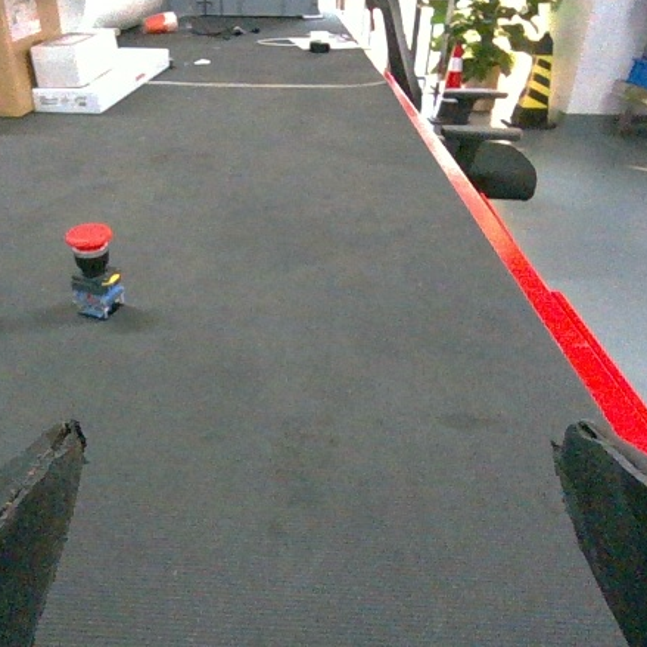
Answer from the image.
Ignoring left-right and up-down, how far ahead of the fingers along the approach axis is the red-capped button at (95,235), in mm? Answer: 384
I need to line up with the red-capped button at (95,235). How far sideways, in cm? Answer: 15.7 left
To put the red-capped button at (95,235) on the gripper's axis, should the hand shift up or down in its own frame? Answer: down
